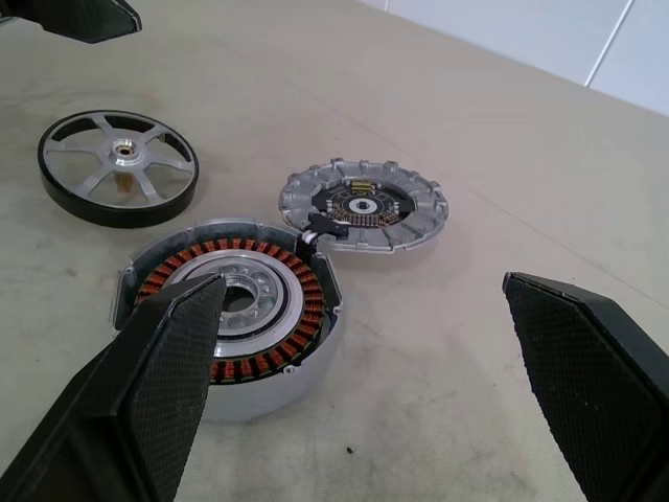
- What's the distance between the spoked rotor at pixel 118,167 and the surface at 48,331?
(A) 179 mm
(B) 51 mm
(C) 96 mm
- C
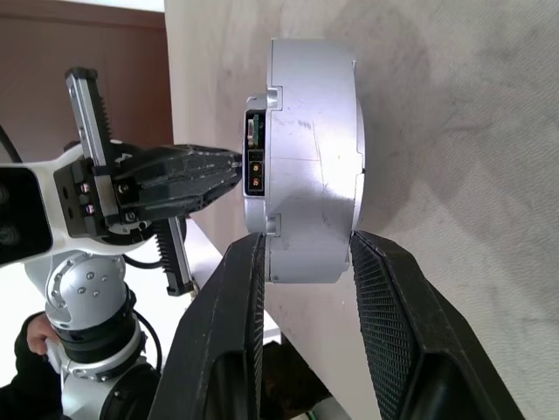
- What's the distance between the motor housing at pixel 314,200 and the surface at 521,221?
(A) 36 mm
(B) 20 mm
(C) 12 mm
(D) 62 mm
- D
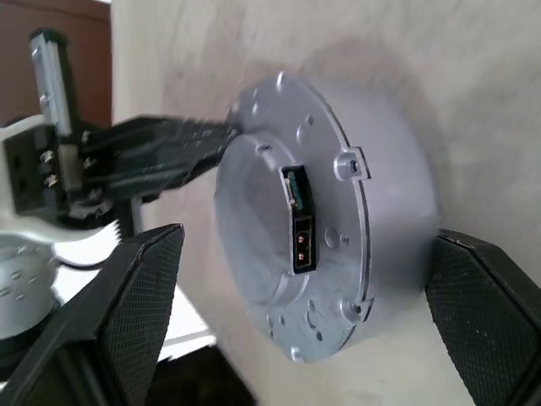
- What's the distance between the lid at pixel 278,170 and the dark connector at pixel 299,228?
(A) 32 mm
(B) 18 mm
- B
